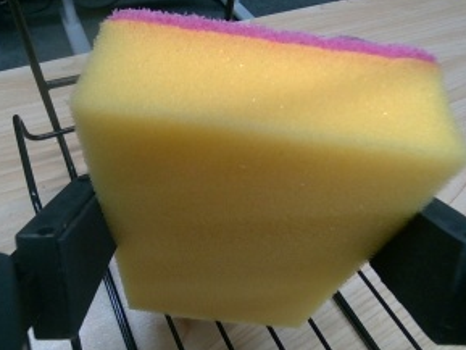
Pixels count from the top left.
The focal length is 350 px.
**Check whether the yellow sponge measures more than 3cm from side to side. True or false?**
True.

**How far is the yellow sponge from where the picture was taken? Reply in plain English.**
Looks like 5.9cm.

